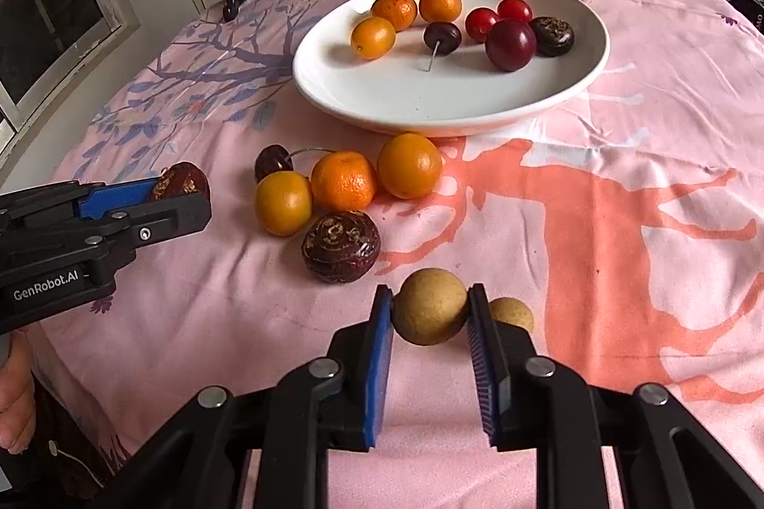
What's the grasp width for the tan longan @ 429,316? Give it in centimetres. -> 2.2 centimetres wide.
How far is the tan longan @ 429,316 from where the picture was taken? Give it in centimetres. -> Approximately 10.7 centimetres.
